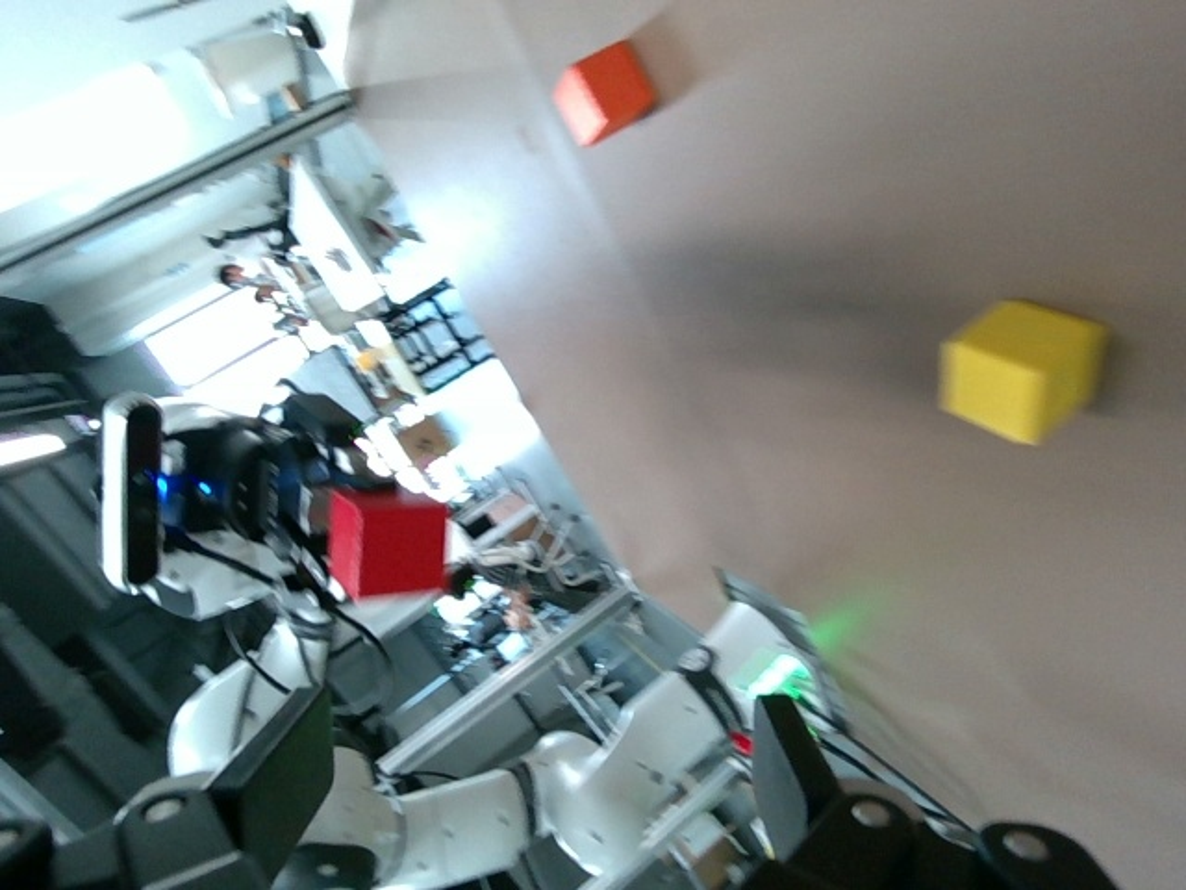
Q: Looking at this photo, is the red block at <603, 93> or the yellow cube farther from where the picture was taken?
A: red block
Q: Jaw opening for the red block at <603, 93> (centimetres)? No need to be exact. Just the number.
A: 7
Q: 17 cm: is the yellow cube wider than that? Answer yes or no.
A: no
